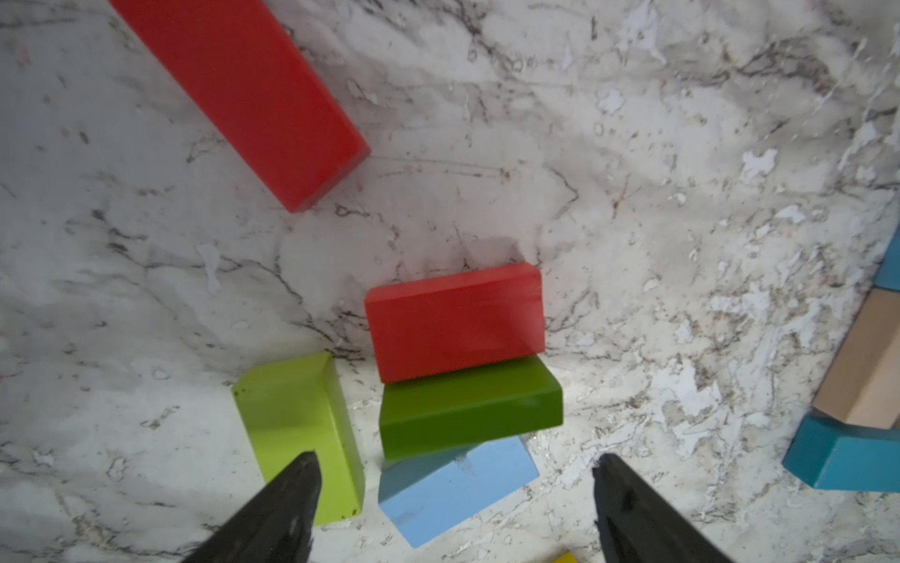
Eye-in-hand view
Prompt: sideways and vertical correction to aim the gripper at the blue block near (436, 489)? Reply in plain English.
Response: Translate 0.7cm to the left and 3.6cm down.

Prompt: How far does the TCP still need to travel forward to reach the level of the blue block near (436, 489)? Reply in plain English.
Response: 1.6cm in the pointing direction.

